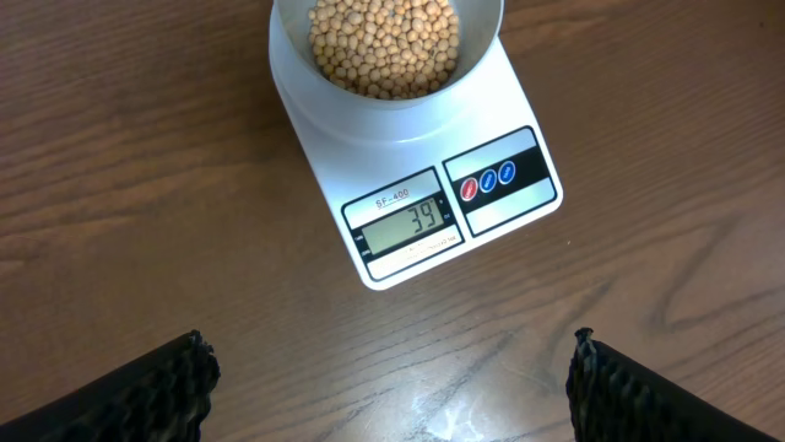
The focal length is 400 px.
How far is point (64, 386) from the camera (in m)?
0.254
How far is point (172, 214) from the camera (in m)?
0.267
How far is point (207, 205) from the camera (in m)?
0.270
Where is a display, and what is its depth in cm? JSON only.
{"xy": [415, 220], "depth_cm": 26.3}
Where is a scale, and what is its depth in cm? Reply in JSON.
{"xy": [434, 171], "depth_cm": 26.3}
